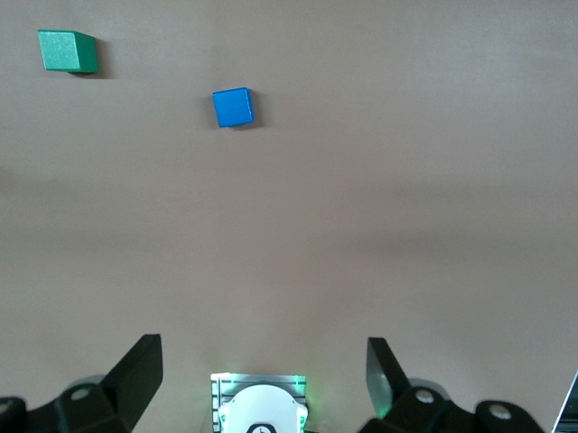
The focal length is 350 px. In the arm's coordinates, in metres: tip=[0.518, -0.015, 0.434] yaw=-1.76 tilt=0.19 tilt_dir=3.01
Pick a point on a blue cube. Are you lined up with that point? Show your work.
Blue cube: at (233, 107)
Where the gripper would land: (278, 174)
Error right in the image ≈ -0.061 m
Error up in the image ≈ 0.107 m
Image right, in the arm's axes = (cos(yaw), sin(yaw)) = (cos(-1.76), sin(-1.76)) = (-0.188, -0.982)
Image up, in the arm's axes = (-sin(yaw), cos(yaw)) = (0.982, -0.188)
Move = error right × image right + error up × image up = -0.061 × (-0.188, -0.982) + 0.107 × (0.982, -0.188) = (0.117, 0.040) m
Target = tip + move = (0.518, -0.015) + (0.117, 0.040) = (0.635, 0.025) m
Distance to move = √(0.117² + 0.040²) = 0.124 m
Lined up (within 0.02 m)? 0.124 ≥ 0.02, so no
